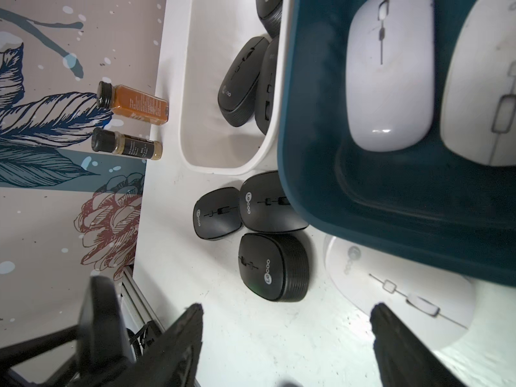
The Euclidean distance from the gripper fingertips to the white mouse located at x=389, y=62 is 15.4 centimeters.
Measured at the fingertips, my distance to the stray mouse located at x=428, y=294 is 8.8 centimeters.
Along where the gripper points, the separation between its tips and the black mouse located at x=269, y=214 is 11.4 centimeters.
To reach the black mouse located at x=269, y=214, the hand has to go left.
